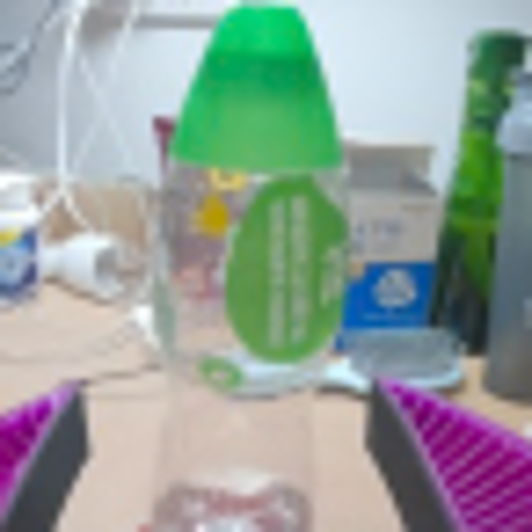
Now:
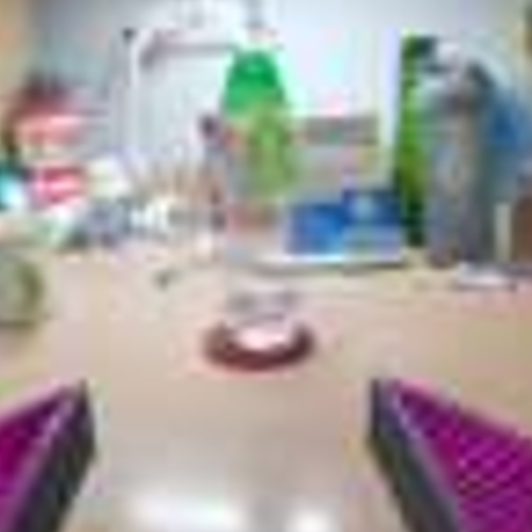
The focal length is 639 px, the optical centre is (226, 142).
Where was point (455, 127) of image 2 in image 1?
out of view
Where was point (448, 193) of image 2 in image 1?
out of view
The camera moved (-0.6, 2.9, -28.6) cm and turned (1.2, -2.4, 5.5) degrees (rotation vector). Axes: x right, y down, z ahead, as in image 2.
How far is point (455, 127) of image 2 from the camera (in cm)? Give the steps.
Same point in image 1: out of view, so can't triangulate
Depth ≈ 62.2 cm
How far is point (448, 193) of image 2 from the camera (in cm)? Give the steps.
Same point in image 1: out of view, so can't triangulate
Depth ≈ 63.7 cm
